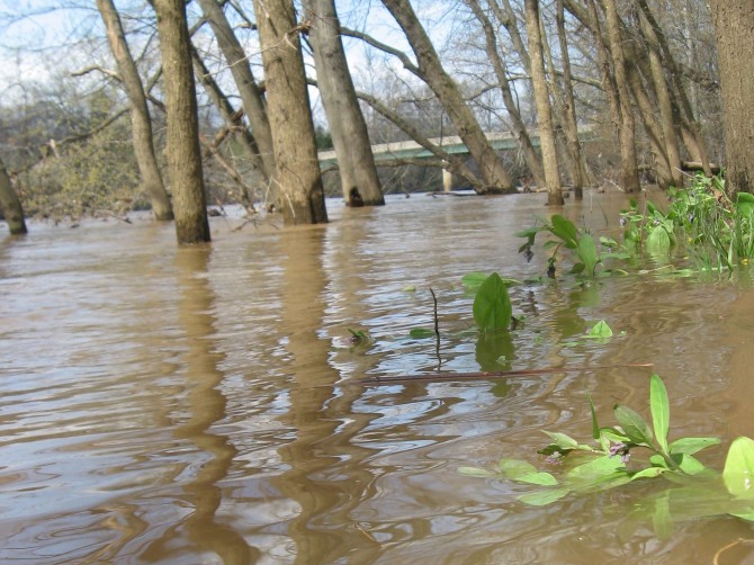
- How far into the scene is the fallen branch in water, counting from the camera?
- about 6.0 feet
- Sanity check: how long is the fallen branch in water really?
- about 1.4 feet
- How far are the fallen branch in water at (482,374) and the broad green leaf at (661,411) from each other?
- about 1.5 feet
